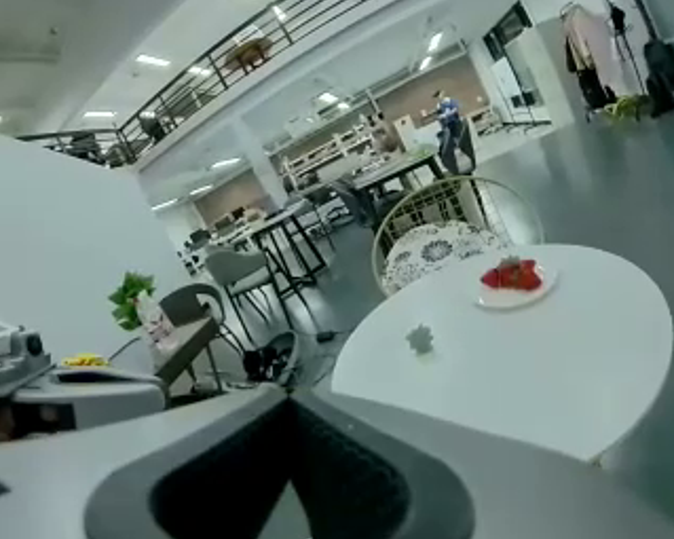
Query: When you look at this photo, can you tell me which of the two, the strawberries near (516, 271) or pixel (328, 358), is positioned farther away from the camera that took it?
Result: Farther: pixel (328, 358)
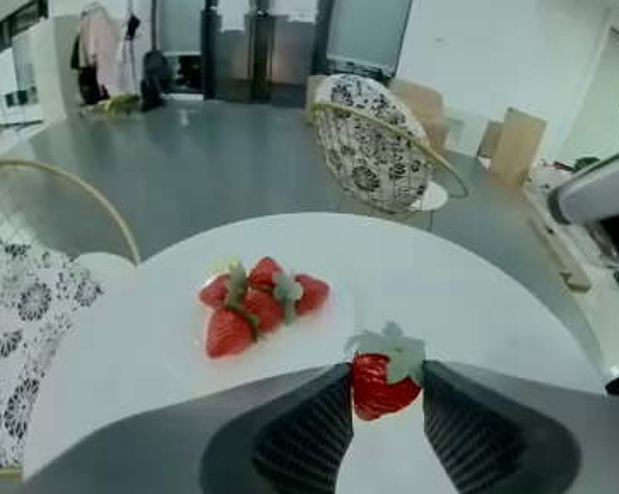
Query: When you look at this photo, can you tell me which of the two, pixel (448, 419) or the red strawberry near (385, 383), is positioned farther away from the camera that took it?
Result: Farther: the red strawberry near (385, 383)
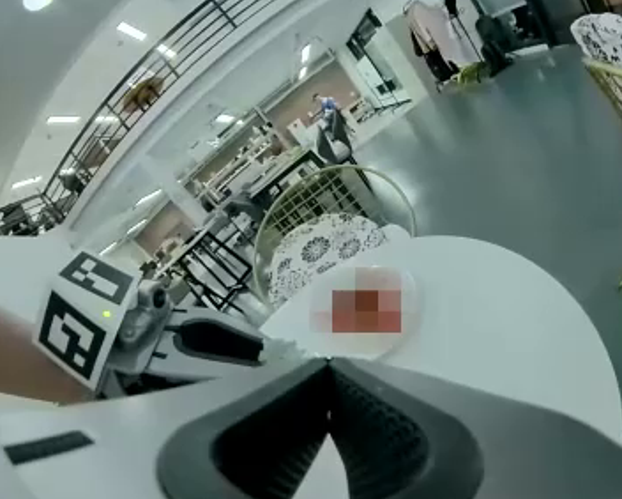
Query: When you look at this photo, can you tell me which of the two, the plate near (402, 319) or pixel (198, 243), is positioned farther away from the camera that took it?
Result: Farther: pixel (198, 243)
